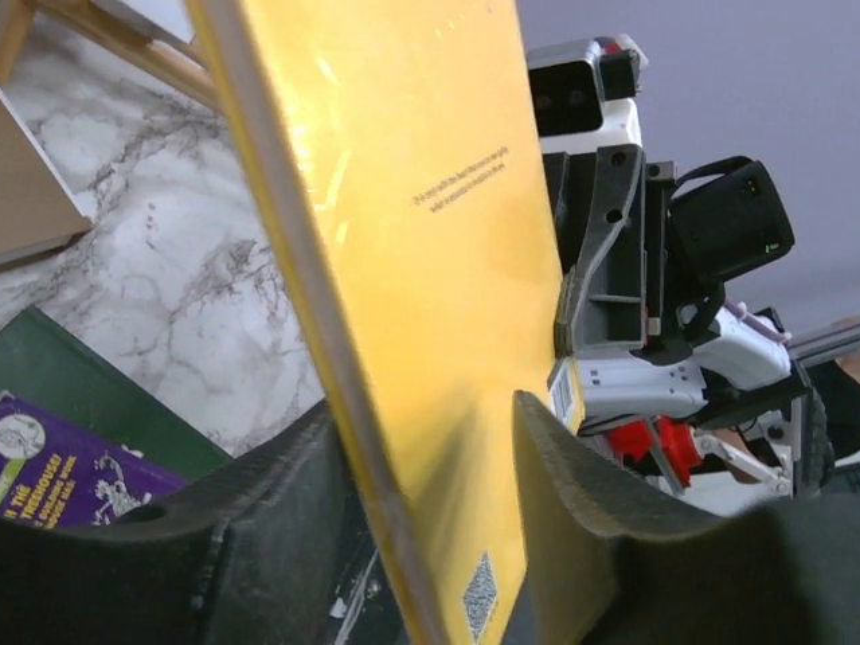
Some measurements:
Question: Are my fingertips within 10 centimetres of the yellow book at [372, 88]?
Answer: Yes.

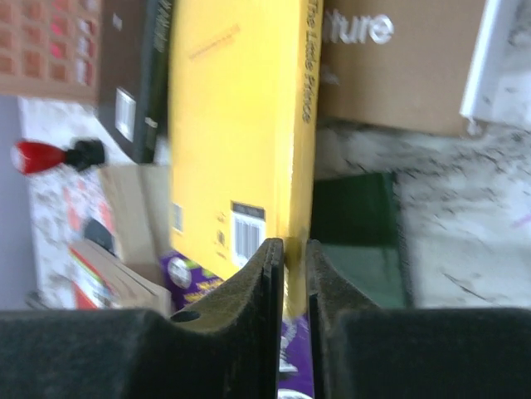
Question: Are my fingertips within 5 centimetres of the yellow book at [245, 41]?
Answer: No.

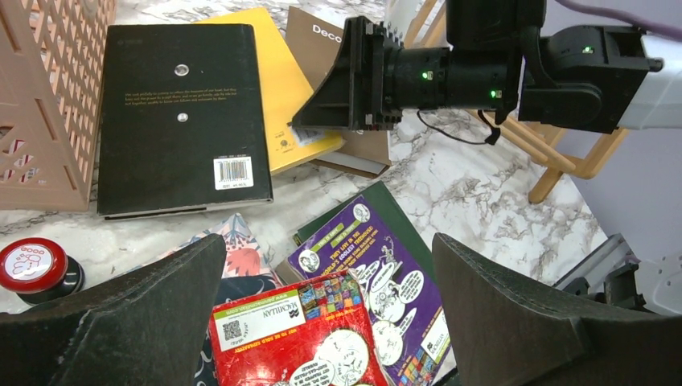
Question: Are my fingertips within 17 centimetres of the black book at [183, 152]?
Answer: No.

